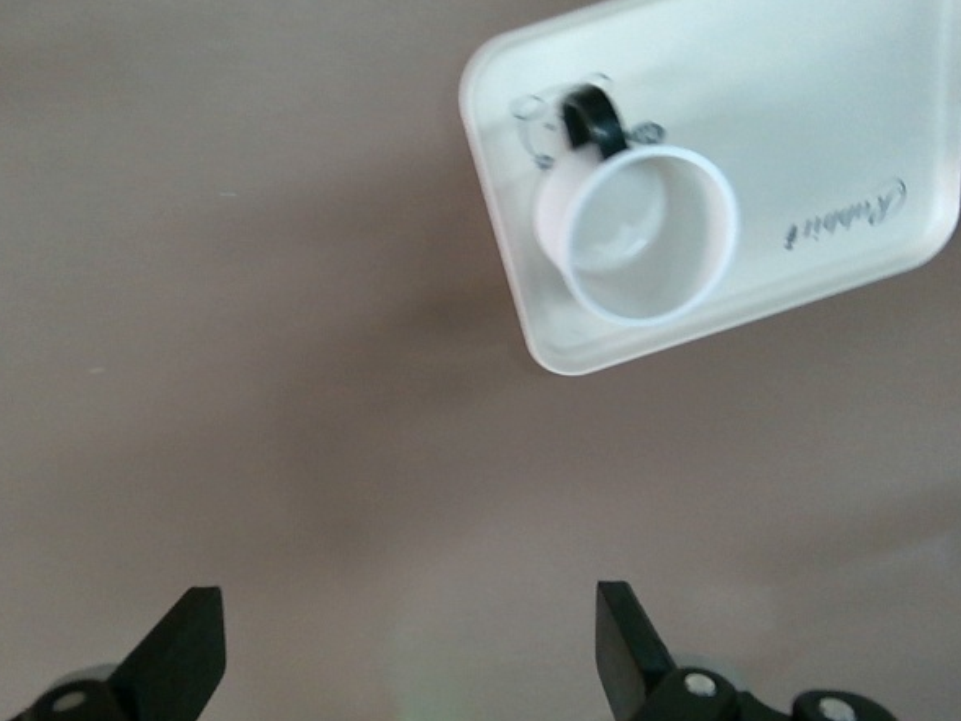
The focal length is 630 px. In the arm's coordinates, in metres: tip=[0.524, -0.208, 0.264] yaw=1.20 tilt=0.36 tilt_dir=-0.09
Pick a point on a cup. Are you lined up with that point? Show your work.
Cup: at (635, 222)
Where the gripper would land: (391, 281)
Offset right in the picture ≈ 0.160 m
Offset up in the picture ≈ 0.030 m
Picture right, in the arm's axes = (cos(yaw), sin(yaw)) = (cos(1.20), sin(1.20)) = (0.362, 0.932)
Picture up, in the arm's axes = (-sin(yaw), cos(yaw)) = (-0.932, 0.362)
Move = offset right · picture right + offset up · picture up = 0.160 · (0.362, 0.932) + 0.030 · (-0.932, 0.362) = (0.030, 0.160) m
Target = tip + move = (0.524, -0.208) + (0.030, 0.160) = (0.554, -0.048) m
Length of the move = √(0.030² + 0.160²) = 0.163 m
Lined up (within 0.02 m)? 0.163 ≥ 0.02, so no
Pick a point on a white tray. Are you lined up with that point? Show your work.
White tray: at (813, 75)
Where the gripper would land: (391, 281)
Offset right in the picture ≈ 0.266 m
Offset up in the picture ≈ 0.115 m
Picture right, in the arm's axes = (cos(yaw), sin(yaw)) = (cos(1.20), sin(1.20)) = (0.362, 0.932)
Picture up, in the arm's axes = (-sin(yaw), cos(yaw)) = (-0.932, 0.362)
Move = offset right · picture right + offset up · picture up = 0.266 · (0.362, 0.932) + 0.115 · (-0.932, 0.362) = (-0.011, 0.290) m
Target = tip + move = (0.524, -0.208) + (-0.011, 0.290) = (0.513, 0.082) m
Length of the move = √((-0.011)² + 0.290²) = 0.290 m
Lined up (within 0.02 m)? 0.290 ≥ 0.02, so no
